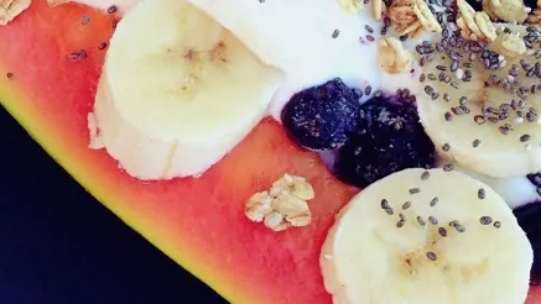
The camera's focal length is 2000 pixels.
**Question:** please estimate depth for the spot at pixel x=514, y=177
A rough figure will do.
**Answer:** 313 mm

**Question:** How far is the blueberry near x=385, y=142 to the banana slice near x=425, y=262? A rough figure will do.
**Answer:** 21 mm

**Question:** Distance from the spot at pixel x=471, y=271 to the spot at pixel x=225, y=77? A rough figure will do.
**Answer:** 48 mm

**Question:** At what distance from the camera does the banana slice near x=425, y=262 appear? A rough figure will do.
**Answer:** 302 mm

